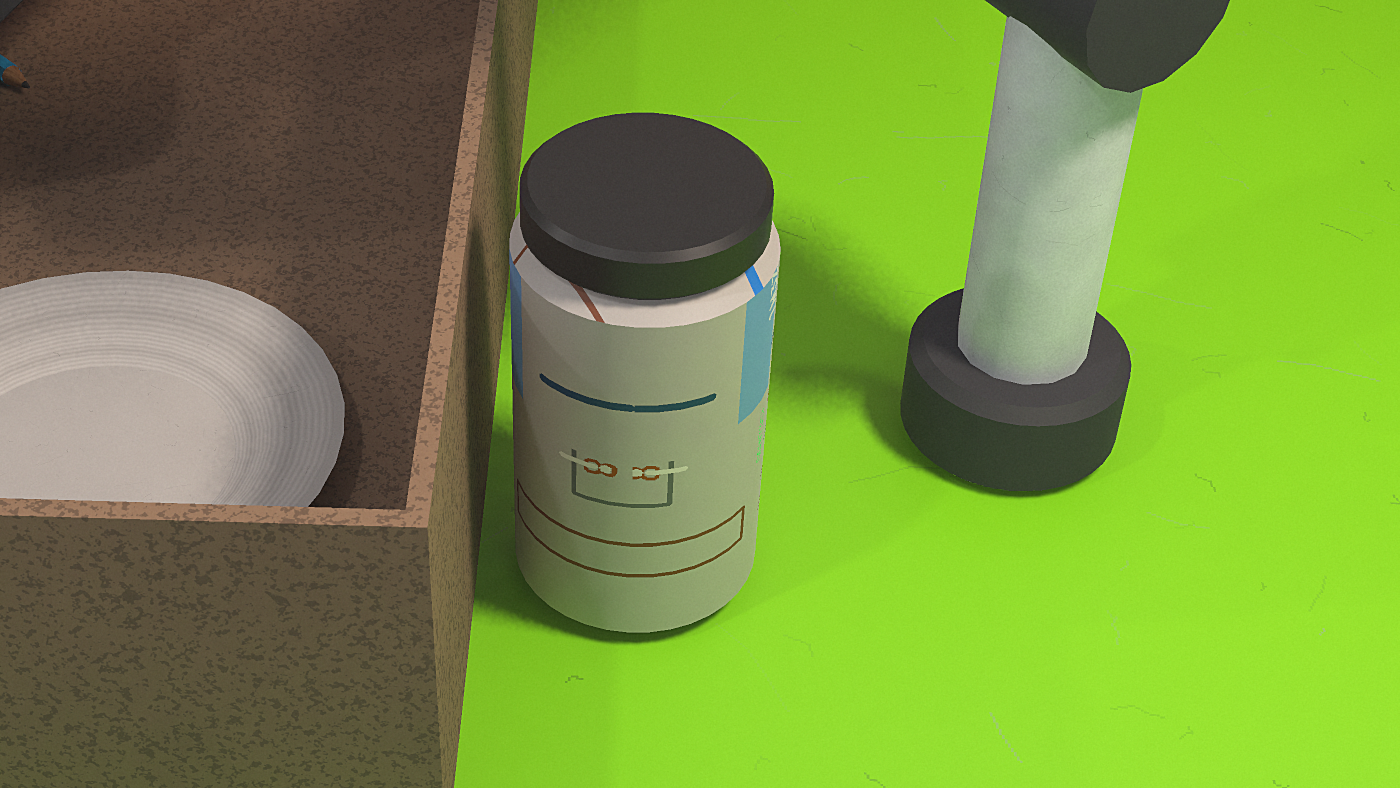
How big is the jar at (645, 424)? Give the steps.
Actual size ≈ 14.7 cm
Edges: (645, 113), (645, 631)
Apparent size = 631 - 113 = 518 px
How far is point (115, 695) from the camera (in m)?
0.511
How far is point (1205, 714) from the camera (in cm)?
60.1
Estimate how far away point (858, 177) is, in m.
0.791
